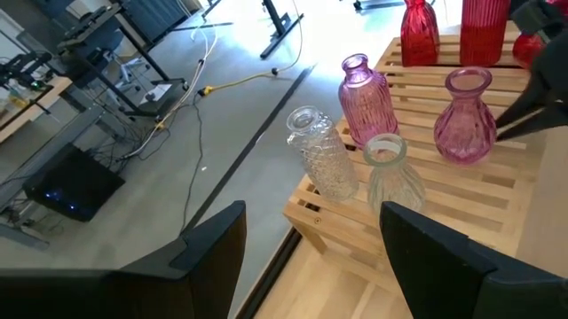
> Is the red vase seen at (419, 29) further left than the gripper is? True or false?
false
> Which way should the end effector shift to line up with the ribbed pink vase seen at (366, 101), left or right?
right
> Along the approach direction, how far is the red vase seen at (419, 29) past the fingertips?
~37.5 cm
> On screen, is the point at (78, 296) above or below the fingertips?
below
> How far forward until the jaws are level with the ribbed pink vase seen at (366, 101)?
~24.8 cm
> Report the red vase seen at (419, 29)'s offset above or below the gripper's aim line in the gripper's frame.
up by 9.7 cm
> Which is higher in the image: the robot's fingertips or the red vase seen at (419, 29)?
the red vase seen at (419, 29)
